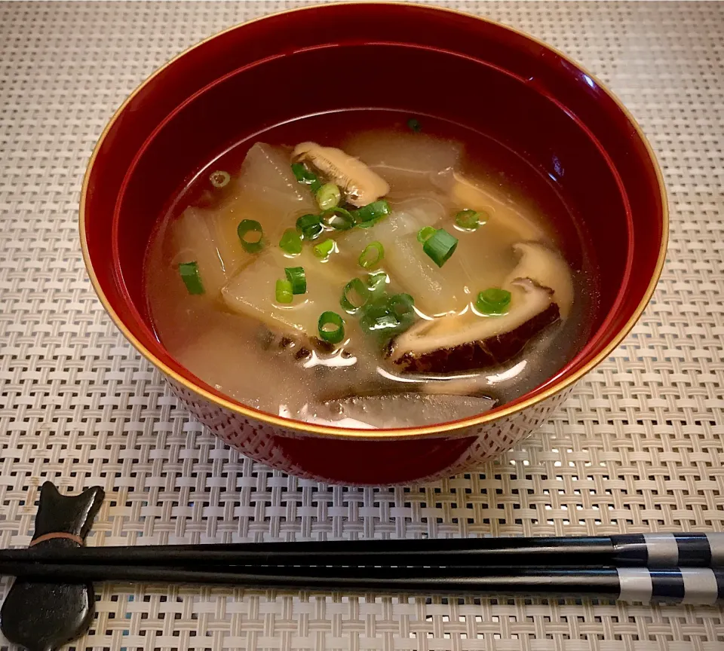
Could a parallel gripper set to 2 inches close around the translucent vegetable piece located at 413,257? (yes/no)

yes

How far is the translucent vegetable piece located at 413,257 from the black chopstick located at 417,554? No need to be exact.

My estimate is 3 inches.

